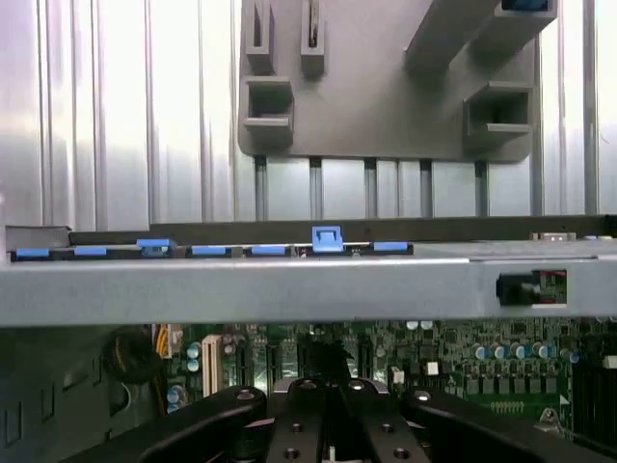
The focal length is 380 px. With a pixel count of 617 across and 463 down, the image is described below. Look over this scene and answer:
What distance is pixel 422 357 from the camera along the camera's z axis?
0.823 feet

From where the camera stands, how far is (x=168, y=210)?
0.274 meters

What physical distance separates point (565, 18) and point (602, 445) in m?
0.298

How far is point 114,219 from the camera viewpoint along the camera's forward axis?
0.273 metres

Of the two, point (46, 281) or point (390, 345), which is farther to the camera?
point (390, 345)

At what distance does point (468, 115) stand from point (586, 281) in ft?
0.614

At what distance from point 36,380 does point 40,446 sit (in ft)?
0.092

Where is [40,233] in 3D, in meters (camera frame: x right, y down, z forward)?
(-0.171, -0.001, 0.239)

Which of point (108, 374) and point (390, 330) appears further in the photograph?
point (390, 330)

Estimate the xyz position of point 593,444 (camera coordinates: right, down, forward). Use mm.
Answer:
(191, 139, 251)

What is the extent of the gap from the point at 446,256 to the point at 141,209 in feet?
0.753

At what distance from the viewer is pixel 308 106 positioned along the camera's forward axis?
270 millimetres

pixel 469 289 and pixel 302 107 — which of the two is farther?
pixel 302 107

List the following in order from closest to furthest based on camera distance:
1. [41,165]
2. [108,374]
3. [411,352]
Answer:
[108,374]
[411,352]
[41,165]

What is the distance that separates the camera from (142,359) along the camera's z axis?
0.695 ft

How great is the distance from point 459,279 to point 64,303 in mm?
111

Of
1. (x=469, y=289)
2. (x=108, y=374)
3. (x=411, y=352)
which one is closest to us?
(x=469, y=289)

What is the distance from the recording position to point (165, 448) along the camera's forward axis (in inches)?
3.08

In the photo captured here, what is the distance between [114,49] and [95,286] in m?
0.239

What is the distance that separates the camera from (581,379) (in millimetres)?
250

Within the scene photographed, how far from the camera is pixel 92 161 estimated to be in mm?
273

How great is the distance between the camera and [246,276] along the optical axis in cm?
10.6

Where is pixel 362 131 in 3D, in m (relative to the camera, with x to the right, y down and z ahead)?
(0.039, -0.074, 0.271)
